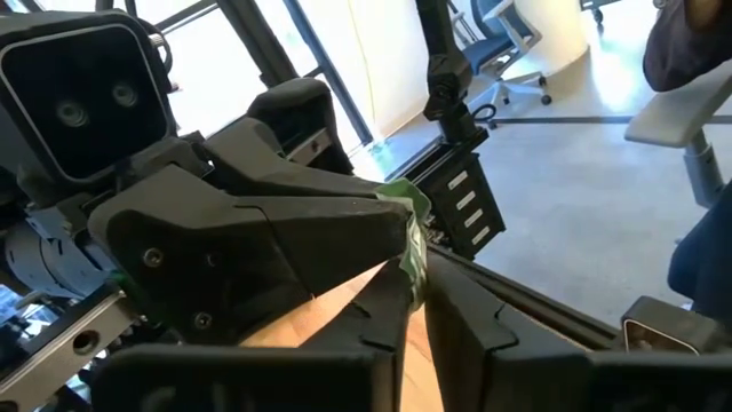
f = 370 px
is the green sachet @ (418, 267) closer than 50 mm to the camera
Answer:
no
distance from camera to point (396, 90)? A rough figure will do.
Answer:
3058 mm
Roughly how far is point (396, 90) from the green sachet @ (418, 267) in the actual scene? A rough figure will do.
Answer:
3129 mm
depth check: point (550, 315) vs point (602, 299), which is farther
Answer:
point (602, 299)
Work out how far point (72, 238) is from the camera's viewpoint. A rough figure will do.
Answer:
140 mm
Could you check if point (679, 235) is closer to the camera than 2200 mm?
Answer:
yes
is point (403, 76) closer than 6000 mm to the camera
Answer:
yes
